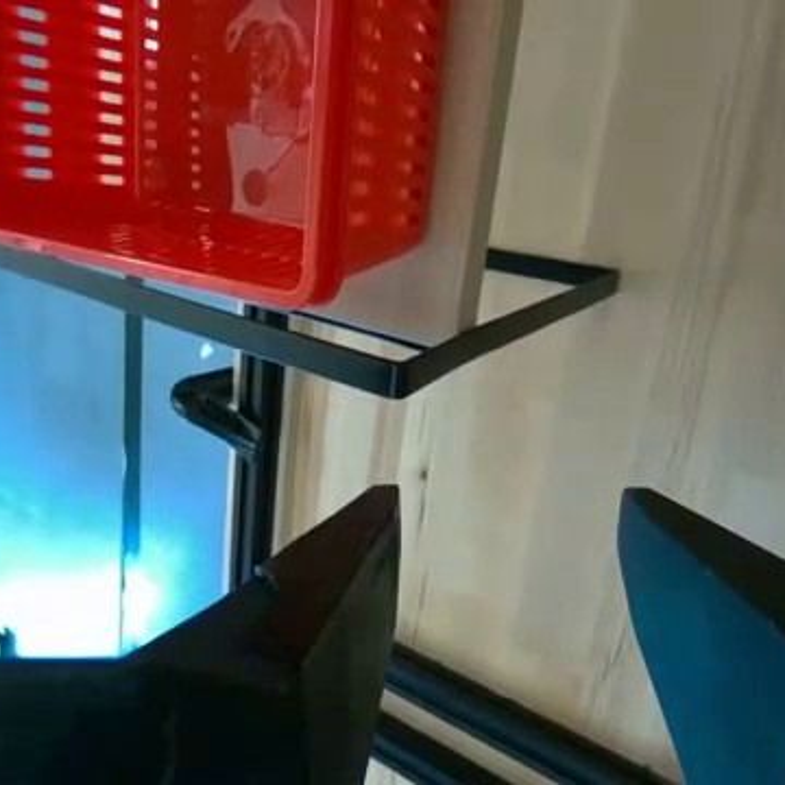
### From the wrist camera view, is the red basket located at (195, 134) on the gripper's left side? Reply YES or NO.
YES.

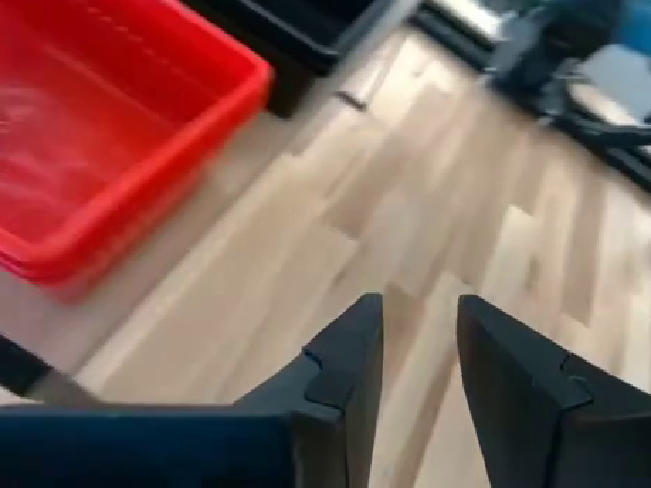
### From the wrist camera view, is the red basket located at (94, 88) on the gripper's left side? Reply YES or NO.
YES.

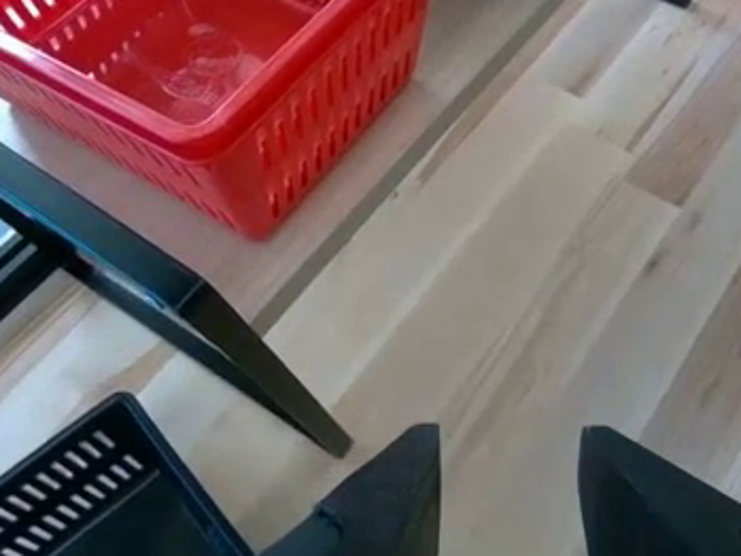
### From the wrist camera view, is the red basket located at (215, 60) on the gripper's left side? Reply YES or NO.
YES.

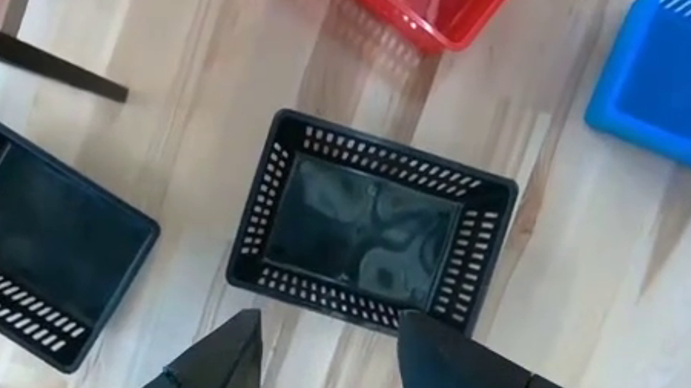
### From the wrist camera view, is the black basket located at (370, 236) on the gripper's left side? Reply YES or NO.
NO.

